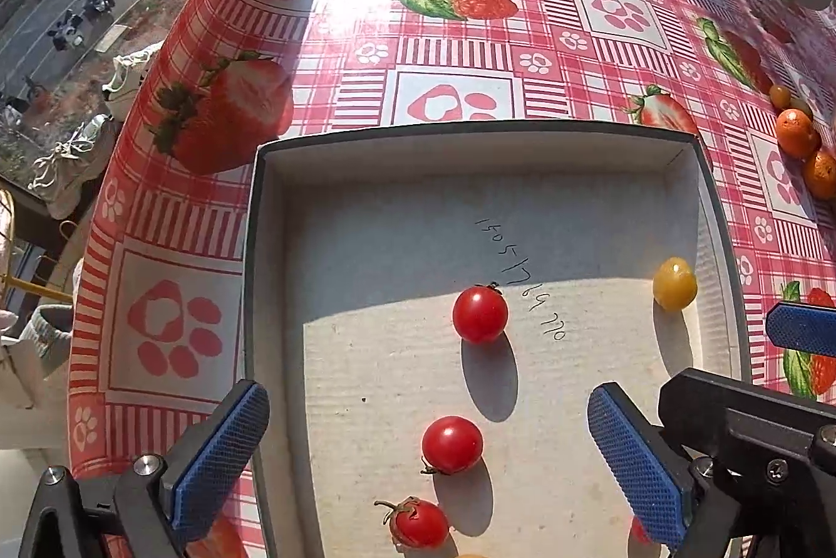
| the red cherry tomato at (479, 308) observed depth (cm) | 13.9 |
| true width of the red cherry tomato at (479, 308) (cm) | 2.0 |
